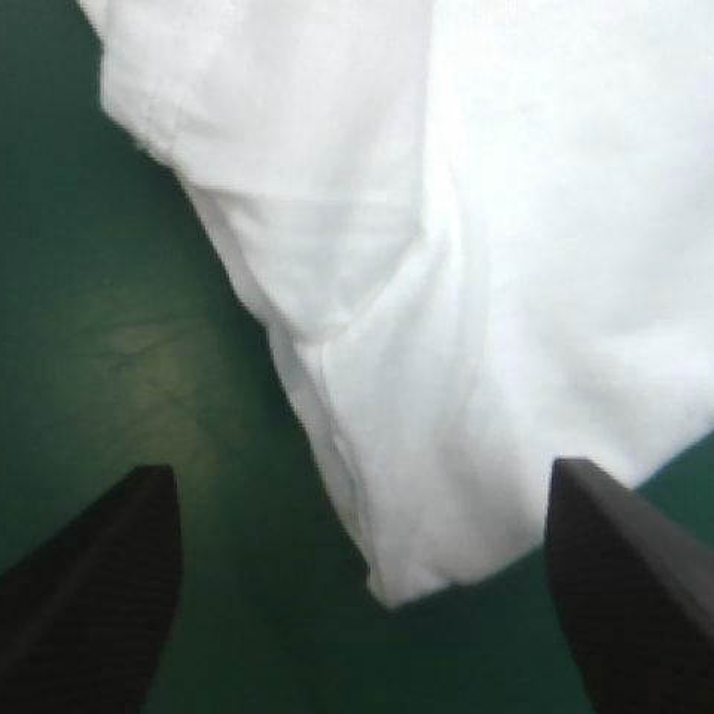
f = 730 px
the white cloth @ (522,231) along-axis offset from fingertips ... 0.04 m
